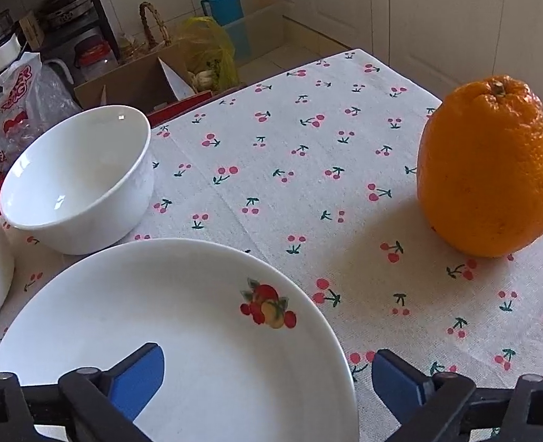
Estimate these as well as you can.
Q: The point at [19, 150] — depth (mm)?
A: About 996 mm from the camera.
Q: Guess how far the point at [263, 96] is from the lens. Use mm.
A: Roughly 320 mm.
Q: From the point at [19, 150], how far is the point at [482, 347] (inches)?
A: The distance is about 48.5 in.
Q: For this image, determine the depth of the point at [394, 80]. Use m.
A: That's 0.307 m.
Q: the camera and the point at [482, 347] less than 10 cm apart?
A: no
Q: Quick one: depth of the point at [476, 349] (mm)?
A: Depth: 164 mm.
